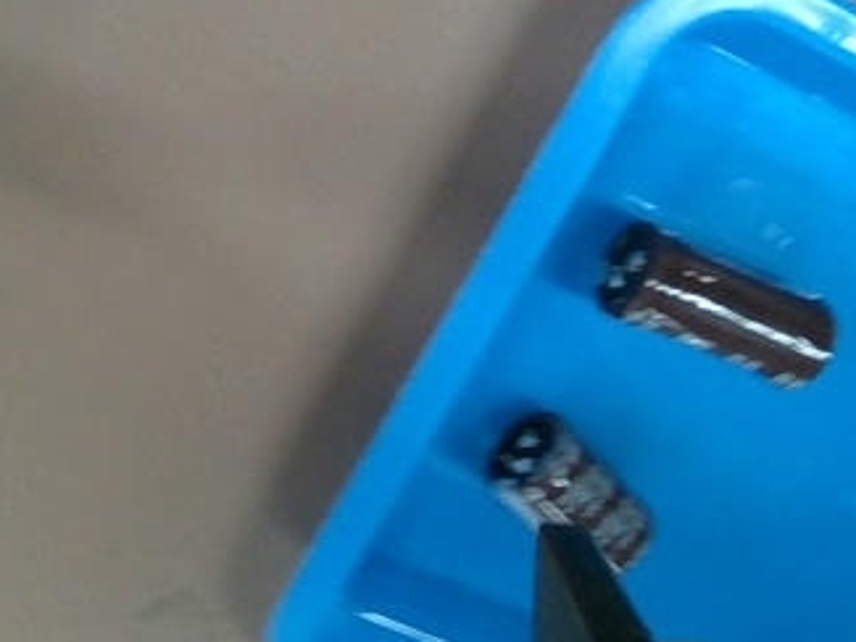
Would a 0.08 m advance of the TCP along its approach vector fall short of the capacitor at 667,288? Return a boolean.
true
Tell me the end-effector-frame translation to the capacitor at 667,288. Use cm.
11.1 cm to the right, then 2.6 cm up, then 11.8 cm forward
